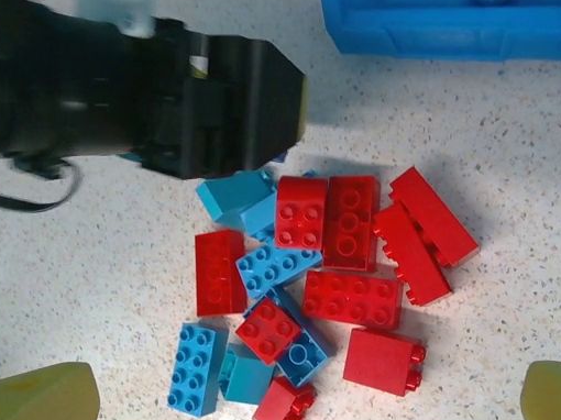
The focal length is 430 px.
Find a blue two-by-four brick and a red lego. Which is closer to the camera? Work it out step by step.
Blue two-by-four brick: at (201, 344), depth ≈ 31.7 cm
Red lego: at (384, 361), depth ≈ 25.6 cm
Depths: 25.6 < 31.7
Closer: red lego
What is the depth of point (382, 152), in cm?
31.3
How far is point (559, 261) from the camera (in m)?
0.256
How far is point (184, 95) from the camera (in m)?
0.173
